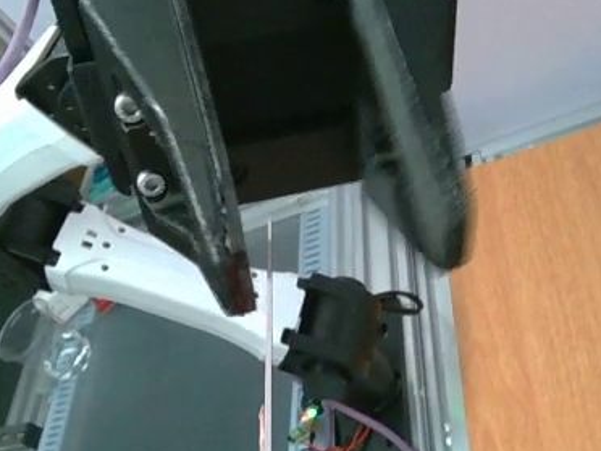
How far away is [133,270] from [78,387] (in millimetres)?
414

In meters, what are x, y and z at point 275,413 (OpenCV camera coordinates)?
(-0.026, 0.190, 0.633)

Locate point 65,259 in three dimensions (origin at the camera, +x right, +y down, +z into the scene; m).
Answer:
(-0.177, 0.026, 0.470)

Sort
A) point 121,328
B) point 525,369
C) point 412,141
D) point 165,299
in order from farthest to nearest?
point 121,328 > point 525,369 > point 165,299 > point 412,141

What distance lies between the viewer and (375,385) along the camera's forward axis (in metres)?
0.546

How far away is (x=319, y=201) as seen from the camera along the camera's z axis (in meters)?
0.789

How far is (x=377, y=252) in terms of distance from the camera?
695 mm

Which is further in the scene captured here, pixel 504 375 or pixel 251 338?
pixel 504 375

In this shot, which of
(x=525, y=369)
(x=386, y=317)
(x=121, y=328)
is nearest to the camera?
(x=525, y=369)

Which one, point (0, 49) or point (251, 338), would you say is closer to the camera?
point (251, 338)

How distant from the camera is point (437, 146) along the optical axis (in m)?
0.111

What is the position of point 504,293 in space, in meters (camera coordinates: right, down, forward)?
(0.187, 0.063, 0.591)

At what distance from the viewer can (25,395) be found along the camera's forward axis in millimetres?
845

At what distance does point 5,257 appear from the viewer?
0.457m

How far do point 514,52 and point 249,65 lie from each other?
0.579 metres

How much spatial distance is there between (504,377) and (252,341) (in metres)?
0.220

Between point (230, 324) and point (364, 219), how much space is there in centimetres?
29.1

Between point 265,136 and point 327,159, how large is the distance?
0.020m

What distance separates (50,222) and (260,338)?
0.182 metres

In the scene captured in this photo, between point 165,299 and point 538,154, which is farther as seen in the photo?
point 538,154

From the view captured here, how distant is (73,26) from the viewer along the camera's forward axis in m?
0.160

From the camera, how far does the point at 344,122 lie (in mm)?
176

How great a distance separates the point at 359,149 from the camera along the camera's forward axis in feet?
0.582
